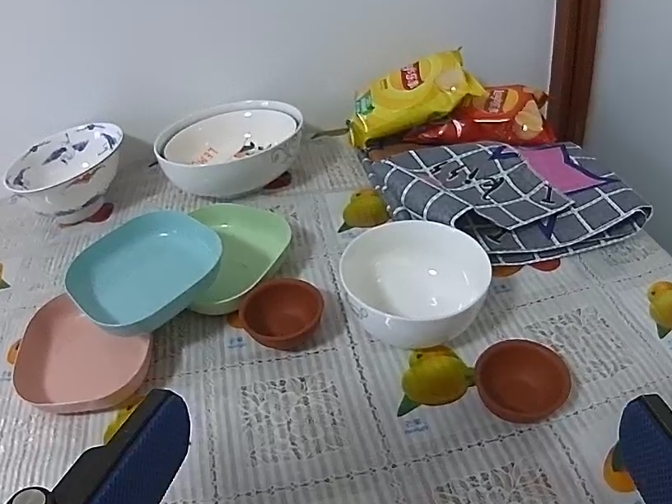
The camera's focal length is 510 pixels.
which is bigger, the grey checked cloth at (x=534, y=204) or the yellow crisp packet, in real life?
the grey checked cloth
Starting from the yellow crisp packet, which way in the image do you go to reach the white bowl at (x=416, y=282): up or down?
down
which way does the grey checked cloth at (x=534, y=204) need to move to get to the white bowl at (x=416, y=282)? left or right?
left
